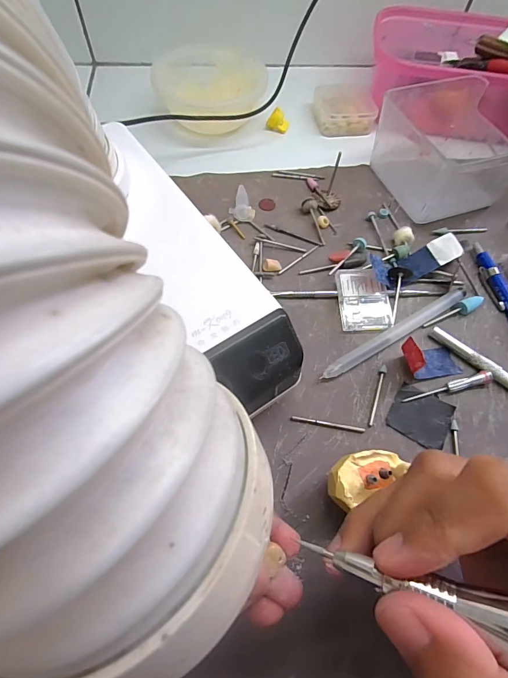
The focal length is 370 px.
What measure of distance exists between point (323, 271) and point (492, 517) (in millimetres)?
203

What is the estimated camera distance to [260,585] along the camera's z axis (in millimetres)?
136

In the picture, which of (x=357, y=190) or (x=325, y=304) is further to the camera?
(x=357, y=190)

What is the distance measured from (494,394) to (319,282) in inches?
5.36

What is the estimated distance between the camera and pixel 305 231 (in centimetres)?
29.6

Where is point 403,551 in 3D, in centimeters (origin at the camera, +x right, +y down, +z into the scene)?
(4.6, 6.5, 11.2)

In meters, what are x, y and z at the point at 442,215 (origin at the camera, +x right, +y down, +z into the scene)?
(0.154, -0.101, 0.302)

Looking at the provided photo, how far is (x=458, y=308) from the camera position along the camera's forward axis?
0.866ft

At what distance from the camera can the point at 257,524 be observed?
2.57 inches

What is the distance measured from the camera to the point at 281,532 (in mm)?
145

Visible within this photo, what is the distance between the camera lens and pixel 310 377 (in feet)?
0.775

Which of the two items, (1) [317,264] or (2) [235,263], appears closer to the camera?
(2) [235,263]

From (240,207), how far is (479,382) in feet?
0.694

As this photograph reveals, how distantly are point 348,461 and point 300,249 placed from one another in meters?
0.166

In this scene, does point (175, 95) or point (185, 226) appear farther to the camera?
point (175, 95)

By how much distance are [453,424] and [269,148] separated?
28.5 centimetres

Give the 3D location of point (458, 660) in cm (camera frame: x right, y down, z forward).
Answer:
(5.3, 8.3, 9.6)

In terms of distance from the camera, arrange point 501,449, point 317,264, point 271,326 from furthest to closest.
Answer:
1. point 317,264
2. point 501,449
3. point 271,326

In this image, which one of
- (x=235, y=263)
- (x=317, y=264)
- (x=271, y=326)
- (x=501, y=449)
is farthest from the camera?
(x=317, y=264)

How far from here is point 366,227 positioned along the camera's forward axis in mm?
301

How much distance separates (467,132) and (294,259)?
0.671 feet

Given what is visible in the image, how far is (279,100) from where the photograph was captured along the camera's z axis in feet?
1.255

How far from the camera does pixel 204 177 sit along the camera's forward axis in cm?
32.2
